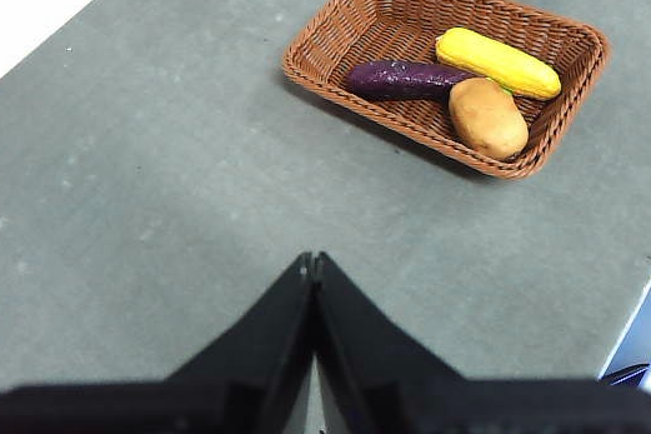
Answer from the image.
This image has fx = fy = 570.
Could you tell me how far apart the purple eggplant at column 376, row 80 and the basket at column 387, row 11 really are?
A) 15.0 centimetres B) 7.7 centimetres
A

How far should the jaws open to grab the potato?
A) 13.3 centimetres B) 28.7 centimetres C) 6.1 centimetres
C

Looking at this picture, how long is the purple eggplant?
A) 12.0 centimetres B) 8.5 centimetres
A

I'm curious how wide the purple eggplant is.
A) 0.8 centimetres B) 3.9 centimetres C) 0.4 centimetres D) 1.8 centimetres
B

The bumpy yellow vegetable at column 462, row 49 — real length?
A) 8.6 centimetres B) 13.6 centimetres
B

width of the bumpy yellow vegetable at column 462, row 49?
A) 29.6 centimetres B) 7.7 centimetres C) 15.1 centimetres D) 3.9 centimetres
D

